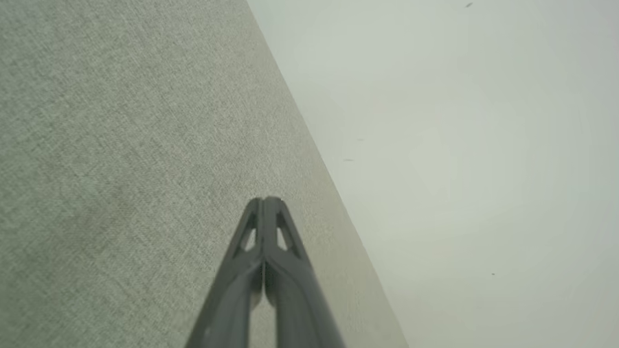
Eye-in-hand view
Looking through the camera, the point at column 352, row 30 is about 572 millimetres away.
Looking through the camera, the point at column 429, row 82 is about 608 millimetres away.
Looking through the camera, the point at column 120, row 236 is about 148 millimetres away.
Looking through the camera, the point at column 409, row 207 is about 716 millimetres away.
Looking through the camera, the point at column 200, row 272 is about 192 millimetres away.
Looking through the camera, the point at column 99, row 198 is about 144 millimetres away.
